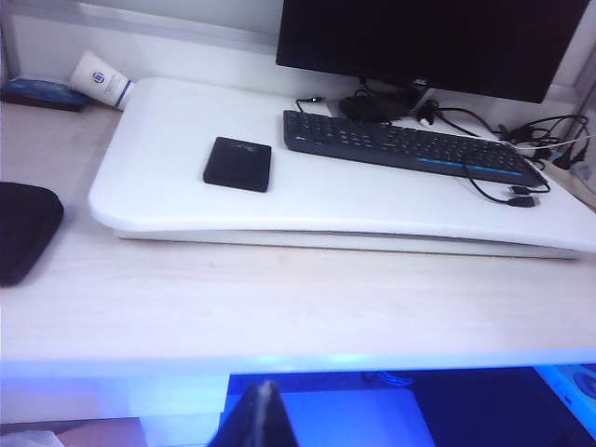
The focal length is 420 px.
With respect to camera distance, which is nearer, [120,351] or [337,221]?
[120,351]

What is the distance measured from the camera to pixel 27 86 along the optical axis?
0.720 metres

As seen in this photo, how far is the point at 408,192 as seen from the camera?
0.606m

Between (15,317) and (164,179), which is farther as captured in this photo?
(164,179)

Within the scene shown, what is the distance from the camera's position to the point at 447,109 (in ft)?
3.037

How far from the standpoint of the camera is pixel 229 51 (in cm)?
80.0

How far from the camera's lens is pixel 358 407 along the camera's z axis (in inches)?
47.03

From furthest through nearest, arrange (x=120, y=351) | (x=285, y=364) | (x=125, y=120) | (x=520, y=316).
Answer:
(x=125, y=120) → (x=520, y=316) → (x=285, y=364) → (x=120, y=351)

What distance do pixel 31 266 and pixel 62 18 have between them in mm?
527

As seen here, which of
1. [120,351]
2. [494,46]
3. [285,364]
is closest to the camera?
[120,351]

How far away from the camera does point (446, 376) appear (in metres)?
1.141

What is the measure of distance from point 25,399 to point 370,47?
2.463 ft

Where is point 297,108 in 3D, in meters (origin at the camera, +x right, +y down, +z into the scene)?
(-0.016, -0.222, 0.808)

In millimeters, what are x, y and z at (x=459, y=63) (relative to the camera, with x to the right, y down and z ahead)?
(282, -296, 780)

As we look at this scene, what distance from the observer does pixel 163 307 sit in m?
0.417

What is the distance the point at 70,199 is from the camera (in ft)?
1.727

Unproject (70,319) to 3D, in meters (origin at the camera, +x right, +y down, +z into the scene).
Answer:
(-0.213, 0.086, 0.384)

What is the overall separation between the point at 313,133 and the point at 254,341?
0.366 meters

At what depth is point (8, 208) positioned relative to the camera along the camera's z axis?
443 millimetres

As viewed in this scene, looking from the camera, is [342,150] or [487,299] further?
[342,150]

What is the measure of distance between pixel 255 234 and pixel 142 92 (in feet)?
1.252

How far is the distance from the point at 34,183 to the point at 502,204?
64.4 centimetres

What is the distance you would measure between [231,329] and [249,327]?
0.018 m
